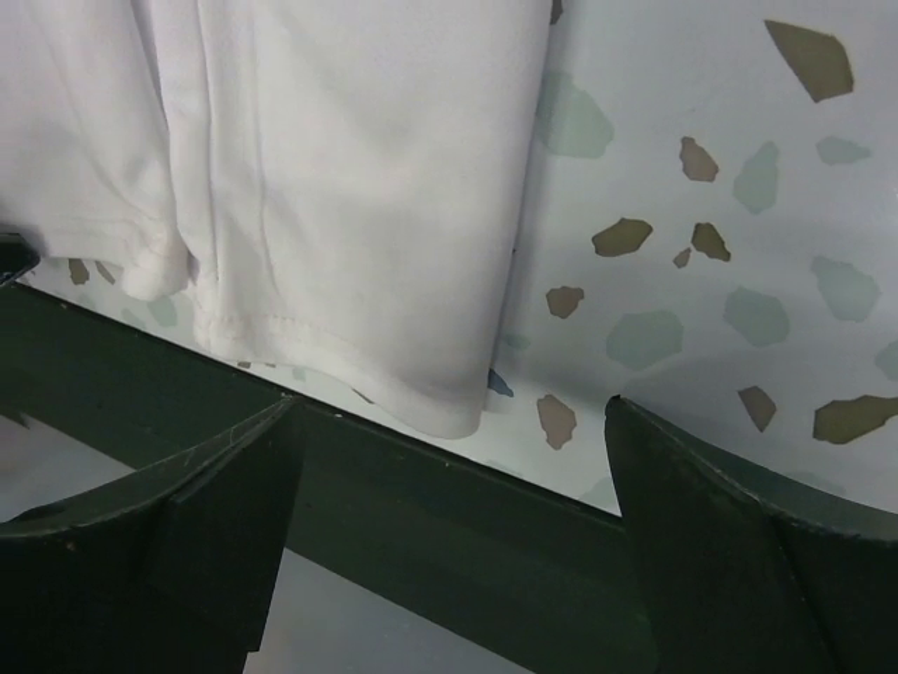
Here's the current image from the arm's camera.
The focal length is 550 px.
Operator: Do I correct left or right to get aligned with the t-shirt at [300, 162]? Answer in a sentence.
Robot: To bring the tool in line with the t-shirt at [300, 162], nudge it left.
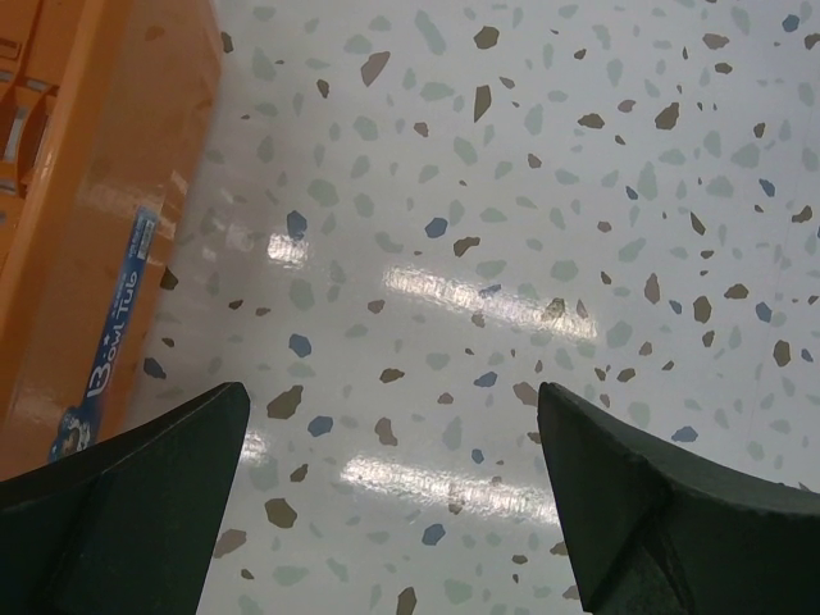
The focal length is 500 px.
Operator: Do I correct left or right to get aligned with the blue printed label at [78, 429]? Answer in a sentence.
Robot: To bring the tool in line with the blue printed label at [78, 429], nudge it left.
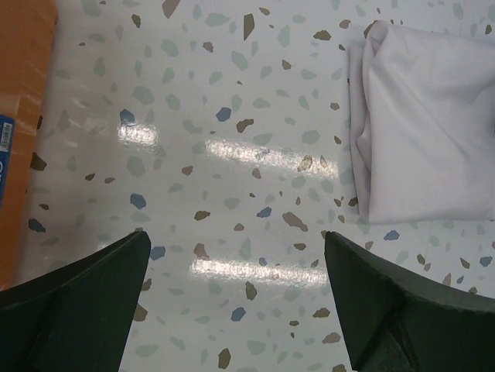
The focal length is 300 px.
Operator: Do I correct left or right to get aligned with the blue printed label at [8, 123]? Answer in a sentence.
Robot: To bring the tool in line with the blue printed label at [8, 123], nudge it left.
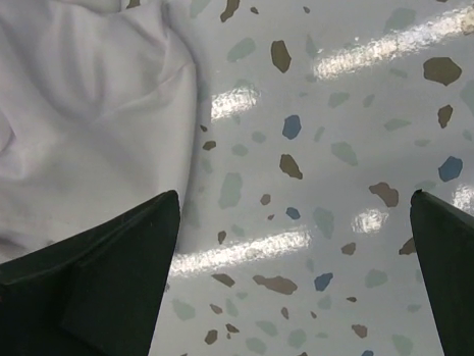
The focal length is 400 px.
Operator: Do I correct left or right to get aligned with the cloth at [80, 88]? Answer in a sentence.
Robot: To bring the tool in line with the cloth at [80, 88], nudge it left.
